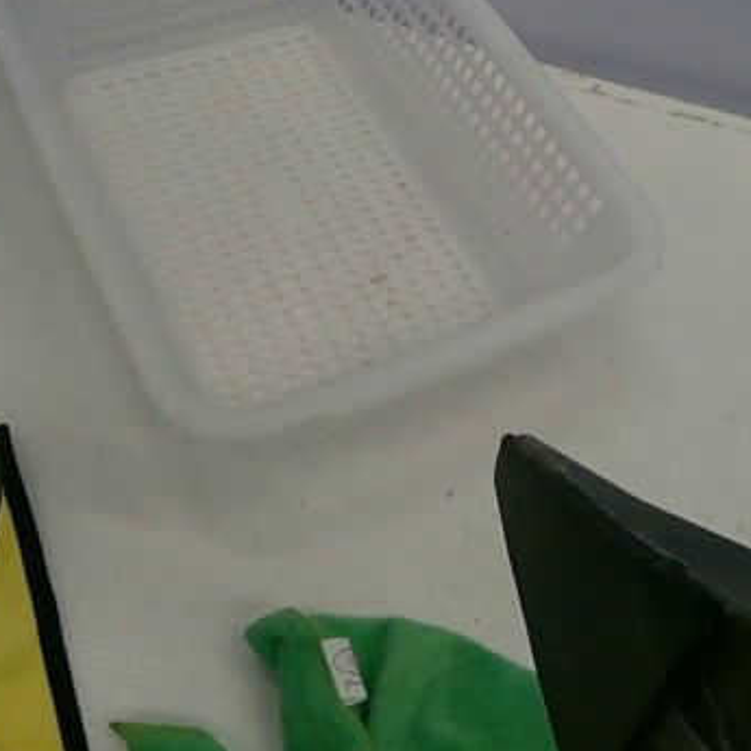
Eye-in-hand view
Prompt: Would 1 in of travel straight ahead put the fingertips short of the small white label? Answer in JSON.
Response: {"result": true}

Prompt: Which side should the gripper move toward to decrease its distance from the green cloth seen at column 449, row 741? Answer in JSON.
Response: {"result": "right"}

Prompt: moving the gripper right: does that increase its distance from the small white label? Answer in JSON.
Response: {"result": false}

